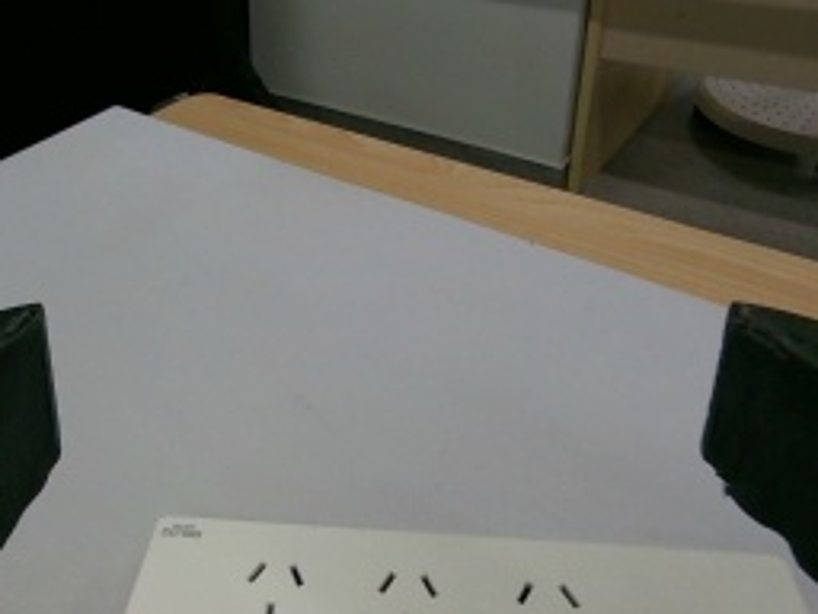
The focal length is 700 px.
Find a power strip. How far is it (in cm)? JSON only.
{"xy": [298, 593], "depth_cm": 22.6}
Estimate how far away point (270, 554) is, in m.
0.238
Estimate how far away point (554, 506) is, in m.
0.270
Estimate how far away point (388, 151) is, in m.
0.551
